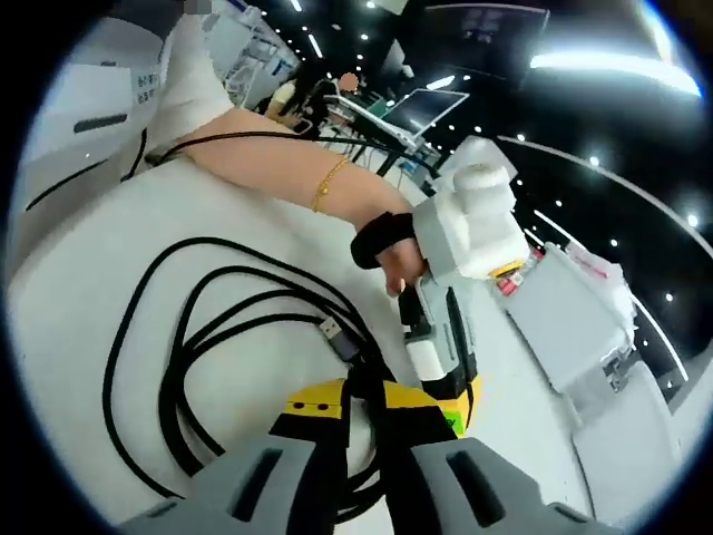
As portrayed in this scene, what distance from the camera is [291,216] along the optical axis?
0.833 ft

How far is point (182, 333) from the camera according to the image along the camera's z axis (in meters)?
0.088

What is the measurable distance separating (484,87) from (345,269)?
14.299ft

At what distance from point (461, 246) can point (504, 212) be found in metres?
0.036

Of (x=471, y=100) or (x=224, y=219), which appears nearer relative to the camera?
(x=224, y=219)

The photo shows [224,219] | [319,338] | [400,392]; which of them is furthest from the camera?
[224,219]

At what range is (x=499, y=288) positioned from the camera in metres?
0.709

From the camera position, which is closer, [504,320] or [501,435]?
[501,435]

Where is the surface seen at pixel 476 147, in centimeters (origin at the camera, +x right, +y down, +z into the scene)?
(224.0, -251.4, 412.6)

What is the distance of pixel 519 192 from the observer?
181.55 inches

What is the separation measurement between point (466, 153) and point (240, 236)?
208.15 inches

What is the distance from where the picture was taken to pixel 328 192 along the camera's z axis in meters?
0.207

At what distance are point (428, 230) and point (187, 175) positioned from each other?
9.33 inches

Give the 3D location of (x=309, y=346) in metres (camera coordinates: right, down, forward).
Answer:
(-0.039, 0.051, 0.143)

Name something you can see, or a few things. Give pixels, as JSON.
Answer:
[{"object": "black data cable", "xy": [201, 334]}]

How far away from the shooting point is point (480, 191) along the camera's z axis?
0.125 meters

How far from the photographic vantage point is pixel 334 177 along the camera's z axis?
204 mm

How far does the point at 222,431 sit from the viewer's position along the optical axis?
0.069m
